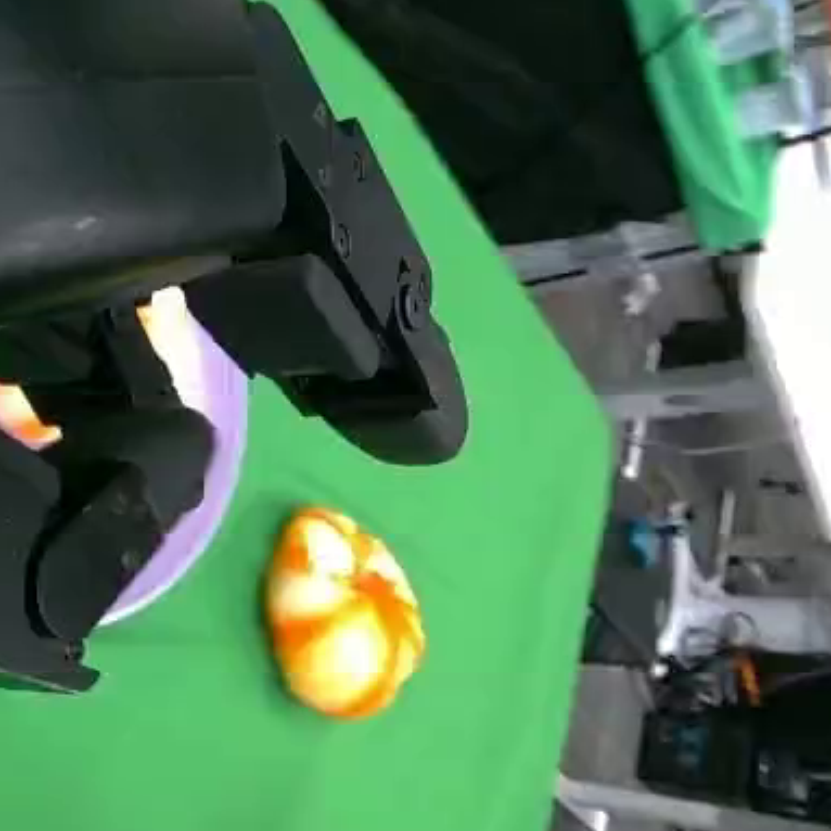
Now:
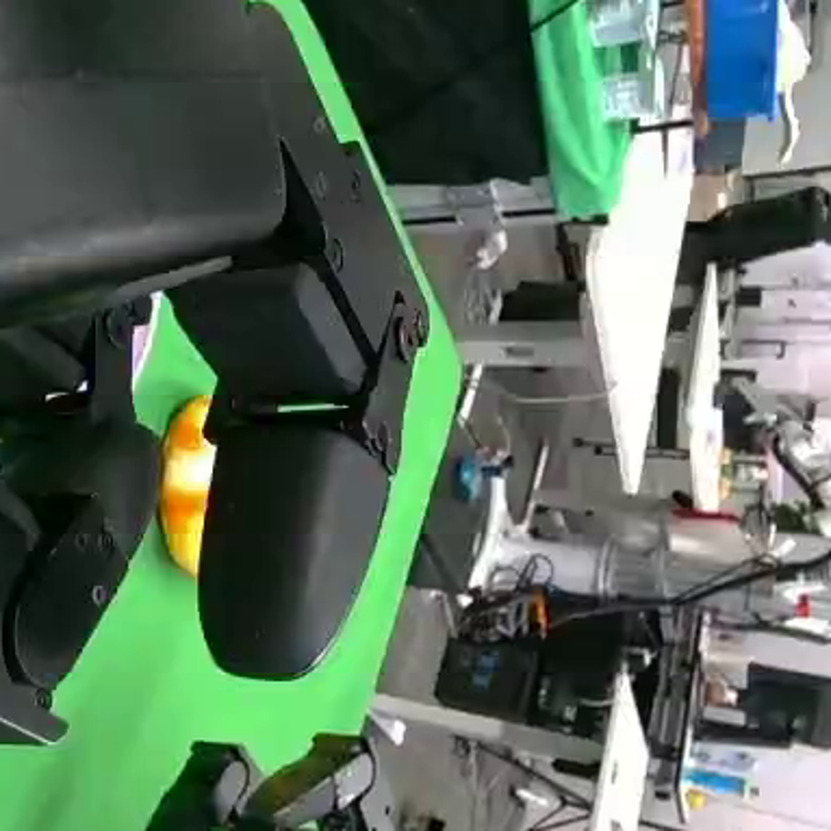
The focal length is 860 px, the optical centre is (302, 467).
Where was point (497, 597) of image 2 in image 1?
[695, 663]
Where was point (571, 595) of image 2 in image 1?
[783, 655]
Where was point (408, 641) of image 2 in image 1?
[599, 721]
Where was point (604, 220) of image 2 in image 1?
[757, 247]
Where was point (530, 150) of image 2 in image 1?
[661, 186]
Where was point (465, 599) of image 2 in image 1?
[659, 670]
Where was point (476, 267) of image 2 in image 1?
[623, 316]
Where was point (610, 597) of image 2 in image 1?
[830, 655]
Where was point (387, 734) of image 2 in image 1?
[586, 824]
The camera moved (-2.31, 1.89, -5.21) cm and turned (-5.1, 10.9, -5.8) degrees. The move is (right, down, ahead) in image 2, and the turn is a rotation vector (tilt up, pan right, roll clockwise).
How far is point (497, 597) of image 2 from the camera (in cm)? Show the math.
Match in image 1: (695, 663)
Lens distortion: small
Without the rotation = (695, 663) rotated by (5.1, -10.9, 5.8) degrees = (490, 602)
Disparity in x = 490 - 497 = -7 px, too small to triangulate
Estimated depth ≈ 304.5 cm
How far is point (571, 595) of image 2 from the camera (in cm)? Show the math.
Match in image 1: (783, 655)
Lens distortion: small
Without the rotation = (783, 655) rotated by (5.1, -10.9, 5.8) degrees = (566, 600)
Disparity in x = 566 - 571 = -5 px, too small to triangulate
Estimated depth ≈ 304.1 cm
